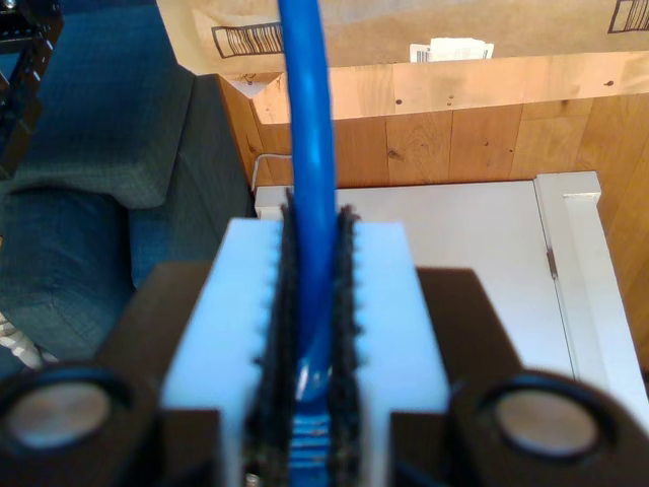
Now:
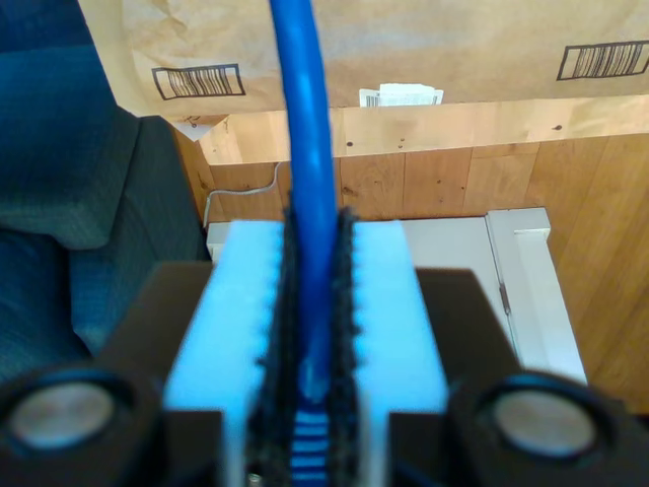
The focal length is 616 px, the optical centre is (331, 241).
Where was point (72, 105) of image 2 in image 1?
[128, 68]
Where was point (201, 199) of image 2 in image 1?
[249, 162]
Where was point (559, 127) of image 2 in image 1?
[611, 82]
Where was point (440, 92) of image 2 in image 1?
[490, 46]
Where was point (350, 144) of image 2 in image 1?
[399, 102]
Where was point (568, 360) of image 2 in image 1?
[616, 327]
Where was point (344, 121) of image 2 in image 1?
[393, 77]
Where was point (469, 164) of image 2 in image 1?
[517, 126]
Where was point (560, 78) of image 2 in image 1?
[611, 31]
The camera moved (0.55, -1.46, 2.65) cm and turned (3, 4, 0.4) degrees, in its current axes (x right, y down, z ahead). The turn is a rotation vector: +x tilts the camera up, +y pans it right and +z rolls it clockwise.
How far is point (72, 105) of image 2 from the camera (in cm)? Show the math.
Same point in image 1: (128, 68)
Lens distortion: small
Corrected for the turn = (128, 68) rotated by (-3, -4, -0.4) degrees = (81, 100)
Disparity in x = 81 - 72 = 9 px, too small to triangulate
Depth ≈ 119.5 cm
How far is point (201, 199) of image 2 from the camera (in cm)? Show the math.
Same point in image 1: (249, 162)
Lens distortion: small
Corrected for the turn = (249, 162) rotated by (-3, -4, -0.4) degrees = (205, 195)
Disparity in x = 205 - 201 = 4 px, too small to triangulate
Depth ≈ 204.5 cm
